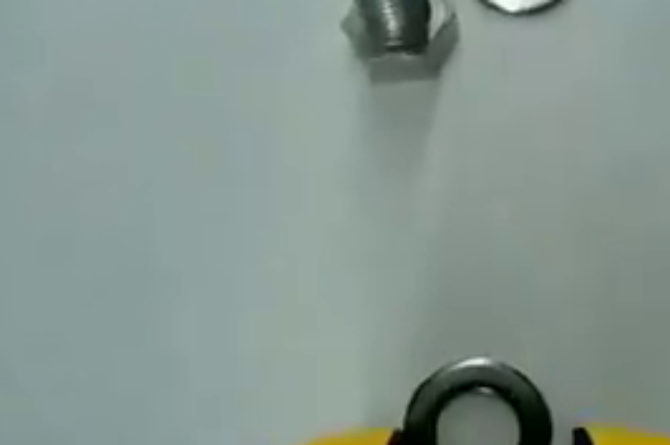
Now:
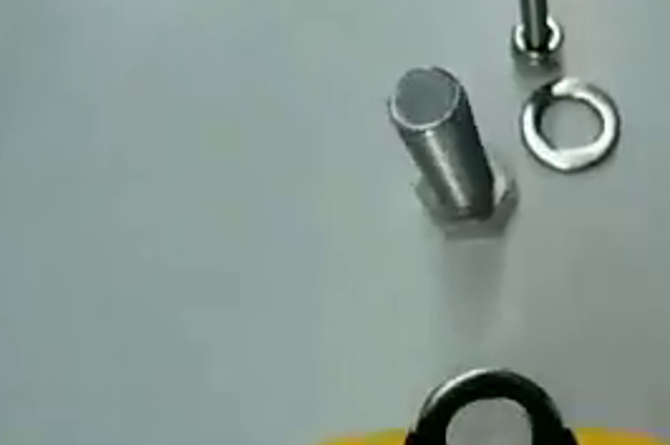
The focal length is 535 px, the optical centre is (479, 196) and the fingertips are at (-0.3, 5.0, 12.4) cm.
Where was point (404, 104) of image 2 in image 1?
out of view
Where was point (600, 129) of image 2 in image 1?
out of view
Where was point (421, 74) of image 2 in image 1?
out of view
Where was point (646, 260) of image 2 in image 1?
[605, 112]
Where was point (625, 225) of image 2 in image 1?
[575, 72]
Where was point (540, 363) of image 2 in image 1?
[476, 242]
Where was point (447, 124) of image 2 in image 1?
out of view
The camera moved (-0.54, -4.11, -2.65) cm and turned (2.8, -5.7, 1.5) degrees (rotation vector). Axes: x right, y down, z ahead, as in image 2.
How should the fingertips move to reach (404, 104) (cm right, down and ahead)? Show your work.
Same point in image 1: out of view, so can't triangulate
Estimated depth ≈ 12.9 cm
Right of the camera = (x - centre x) × depth / focal length = (404 - 479) × 12.9 / 535 = -1.8 cm
Down from the camera = (y - centre y) × depth / focal length = (104 - 196) × 12.9 / 535 = -2.2 cm
Offset = (right, down, depth) - fingertips = (-1.8, -2.2, 12.9) - (-0.3, 5.0, 12.4) = (-1.5, -7.2, 0.5) cm
Is that point where the fingertips would close? no
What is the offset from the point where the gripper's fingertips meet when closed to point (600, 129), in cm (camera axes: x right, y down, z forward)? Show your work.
Same point in image 1: out of view, so can't triangulate
Estimated depth ≈ 19.0 cm
Right of the camera = (x - centre x) × depth / focal length = (600 - 479) × 19.0 / 535 = 4.3 cm
Down from the camera = (y - centre y) × depth / focal length = (129 - 196) × 19.0 / 535 = -2.4 cm
Offset = (right, down, depth) - fingertips = (4.3, -2.4, 19.0) - (-0.3, 5.0, 12.4) = (4.6, -7.4, 6.6) cm
Is that point where the fingertips would close? no
